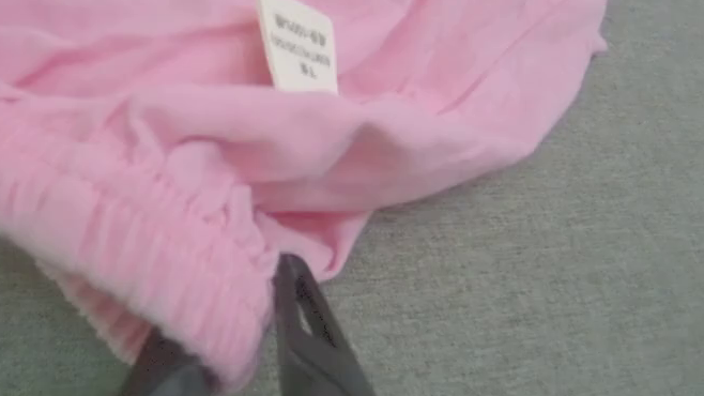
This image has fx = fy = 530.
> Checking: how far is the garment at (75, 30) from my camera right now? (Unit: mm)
108
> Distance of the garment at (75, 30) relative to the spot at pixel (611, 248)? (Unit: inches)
6.5
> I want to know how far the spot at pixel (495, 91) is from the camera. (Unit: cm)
17.5
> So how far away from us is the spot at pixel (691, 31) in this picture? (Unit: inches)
11.4
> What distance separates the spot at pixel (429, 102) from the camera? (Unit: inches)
6.4
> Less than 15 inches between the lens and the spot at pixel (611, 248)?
Yep.
